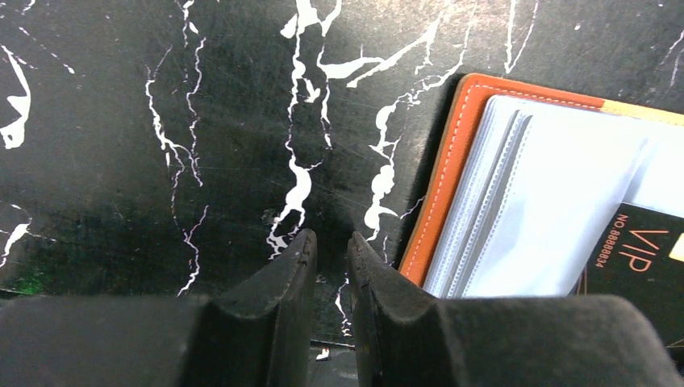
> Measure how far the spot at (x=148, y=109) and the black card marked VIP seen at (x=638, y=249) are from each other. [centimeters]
~19.4 centimeters
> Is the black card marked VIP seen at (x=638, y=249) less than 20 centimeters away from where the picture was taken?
Yes
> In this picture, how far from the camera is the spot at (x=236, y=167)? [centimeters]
~13.6 centimeters
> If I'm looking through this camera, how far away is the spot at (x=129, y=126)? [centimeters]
~12.7 centimeters
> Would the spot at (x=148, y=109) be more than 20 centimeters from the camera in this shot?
No
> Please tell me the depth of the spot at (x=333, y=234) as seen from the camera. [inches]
~5.9 inches
